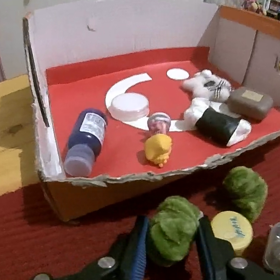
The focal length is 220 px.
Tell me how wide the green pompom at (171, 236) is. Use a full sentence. For the green pompom at (171, 236), the width is 2.4 centimetres.
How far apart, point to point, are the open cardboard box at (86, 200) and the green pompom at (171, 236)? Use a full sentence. The actual distance between the open cardboard box at (86, 200) and the green pompom at (171, 236) is close to 5.8 centimetres.
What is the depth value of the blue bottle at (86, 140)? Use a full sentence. The camera is separated from the blue bottle at (86, 140) by 15.5 centimetres.
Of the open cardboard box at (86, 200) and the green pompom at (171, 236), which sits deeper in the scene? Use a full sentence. Measured from the camera, the farther of the open cardboard box at (86, 200) and the green pompom at (171, 236) is the open cardboard box.
